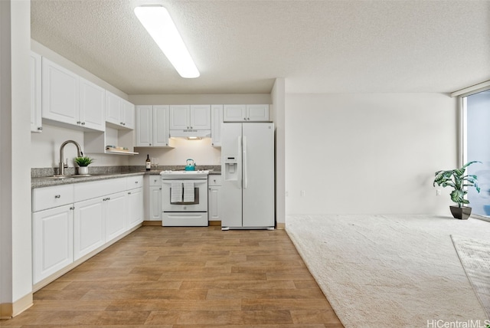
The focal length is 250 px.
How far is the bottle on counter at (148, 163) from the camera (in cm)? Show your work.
Endpoints: (148, 154), (148, 170)
Real size ≈ 32.9 cm
Apparent size = 170 − 154 = 16 px
Depth = focal length × real size ÷ apparent size = 250 × 32.9 ÷ 16 = 514.1 cm
